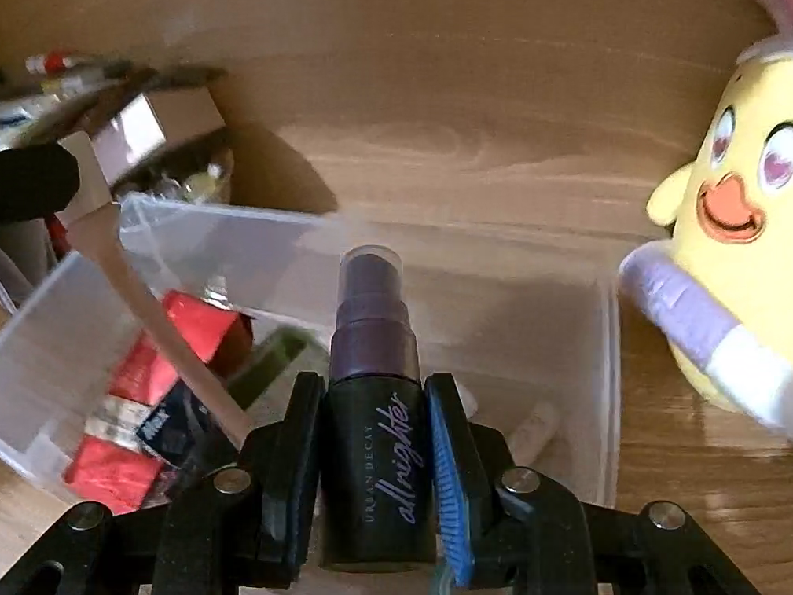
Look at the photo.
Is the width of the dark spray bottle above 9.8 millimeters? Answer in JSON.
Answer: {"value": true}
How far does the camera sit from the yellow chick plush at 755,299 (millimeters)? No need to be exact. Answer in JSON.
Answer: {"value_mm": 141}
